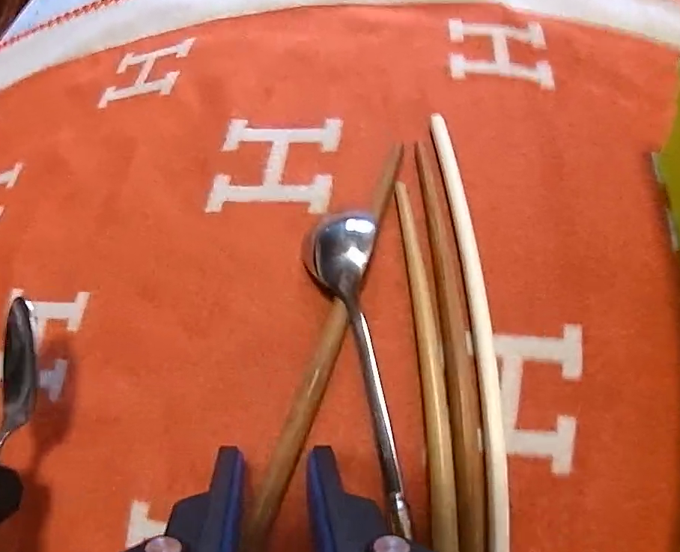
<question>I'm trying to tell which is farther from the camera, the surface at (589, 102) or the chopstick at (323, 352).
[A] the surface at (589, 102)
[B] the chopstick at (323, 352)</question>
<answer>[A] the surface at (589, 102)</answer>
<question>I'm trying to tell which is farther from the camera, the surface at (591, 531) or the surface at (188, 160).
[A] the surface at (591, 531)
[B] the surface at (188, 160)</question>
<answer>[B] the surface at (188, 160)</answer>
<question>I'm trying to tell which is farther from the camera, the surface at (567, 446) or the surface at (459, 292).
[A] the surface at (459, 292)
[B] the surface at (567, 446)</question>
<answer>[A] the surface at (459, 292)</answer>
